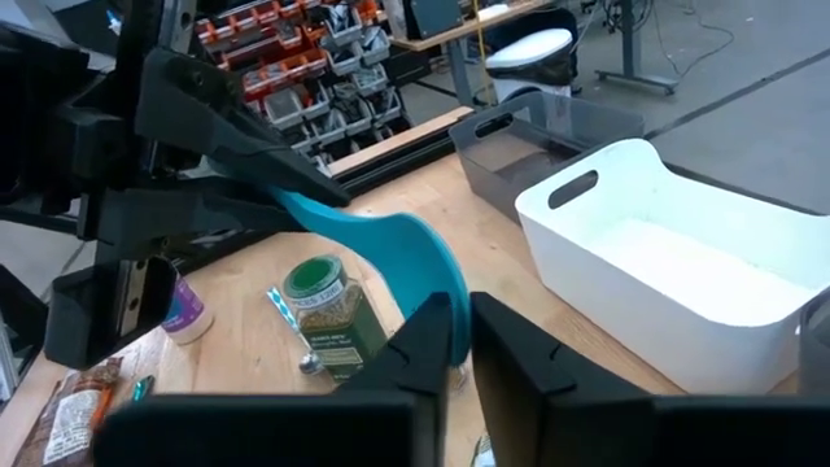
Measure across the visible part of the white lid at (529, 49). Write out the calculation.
Real size ~ 44.4 cm
Opposite edges: (487, 66), (570, 33)
Size in pixels = sqrt((570 - 487)**2 + (66 - 33)**2) = 89 px
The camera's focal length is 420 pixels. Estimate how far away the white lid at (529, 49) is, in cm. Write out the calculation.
Distance = focal length * real size / size in pixels = 420 * 44.4 / 89 = 209.5 cm
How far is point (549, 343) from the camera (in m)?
0.074
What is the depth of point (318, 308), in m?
0.287
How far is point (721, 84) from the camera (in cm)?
244.9
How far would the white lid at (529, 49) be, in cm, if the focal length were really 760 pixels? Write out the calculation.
Distance = focal length * real size / size in pixels = 760 * 44.4 / 89 = 379.1 cm
